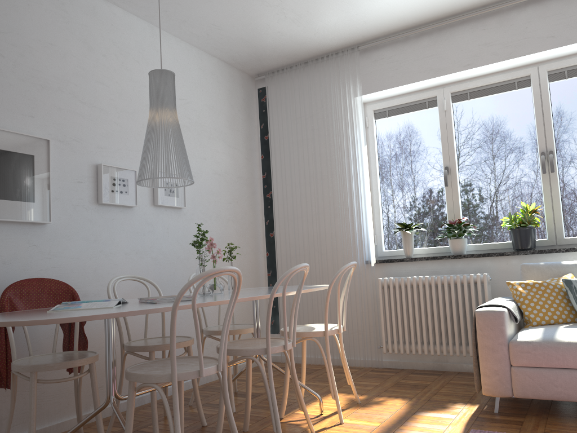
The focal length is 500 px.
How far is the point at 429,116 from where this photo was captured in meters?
4.52

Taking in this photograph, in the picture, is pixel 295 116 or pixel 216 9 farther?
pixel 295 116

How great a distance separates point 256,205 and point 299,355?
1.52 metres

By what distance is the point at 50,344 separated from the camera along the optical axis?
3.00m

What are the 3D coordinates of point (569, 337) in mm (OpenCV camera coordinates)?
(1520, 610, 2703)

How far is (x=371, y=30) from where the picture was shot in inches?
170

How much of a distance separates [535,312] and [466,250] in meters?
1.19

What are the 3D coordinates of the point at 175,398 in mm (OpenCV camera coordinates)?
(-432, 662, 1911)

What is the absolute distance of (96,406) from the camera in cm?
252

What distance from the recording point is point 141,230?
12.1 feet

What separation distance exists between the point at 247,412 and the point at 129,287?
4.36 ft

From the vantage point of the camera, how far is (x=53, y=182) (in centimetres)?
312

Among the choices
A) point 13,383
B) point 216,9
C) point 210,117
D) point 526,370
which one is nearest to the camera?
point 13,383

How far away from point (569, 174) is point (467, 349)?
1.59 metres

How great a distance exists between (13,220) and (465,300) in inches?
124

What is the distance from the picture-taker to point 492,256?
154 inches

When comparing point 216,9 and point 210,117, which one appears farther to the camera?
point 210,117

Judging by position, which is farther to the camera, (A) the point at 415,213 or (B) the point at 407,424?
(A) the point at 415,213

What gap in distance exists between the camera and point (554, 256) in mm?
3723

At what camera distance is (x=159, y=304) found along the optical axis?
216 cm

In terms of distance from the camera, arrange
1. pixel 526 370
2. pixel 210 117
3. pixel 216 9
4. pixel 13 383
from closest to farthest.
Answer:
pixel 13 383, pixel 526 370, pixel 216 9, pixel 210 117

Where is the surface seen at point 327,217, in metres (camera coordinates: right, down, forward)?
(0.36, -0.07, 4.63)

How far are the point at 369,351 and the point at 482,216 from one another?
1510mm
